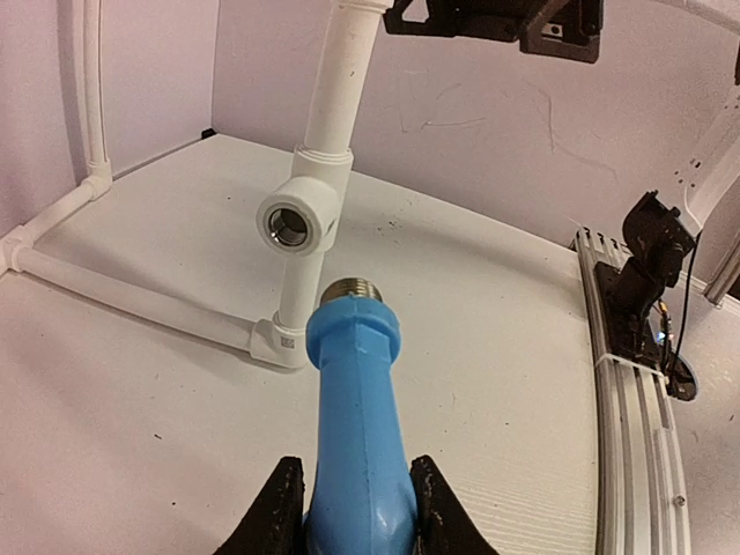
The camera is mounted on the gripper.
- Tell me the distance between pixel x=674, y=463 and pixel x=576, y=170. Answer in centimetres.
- 45.0 cm
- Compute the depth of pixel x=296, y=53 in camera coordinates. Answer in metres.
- 0.616 m
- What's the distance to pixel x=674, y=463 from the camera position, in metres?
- 0.262 m
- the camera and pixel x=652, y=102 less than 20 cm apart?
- No
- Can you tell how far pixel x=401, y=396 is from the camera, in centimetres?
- 31.5 cm
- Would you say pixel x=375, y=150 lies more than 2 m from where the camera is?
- No
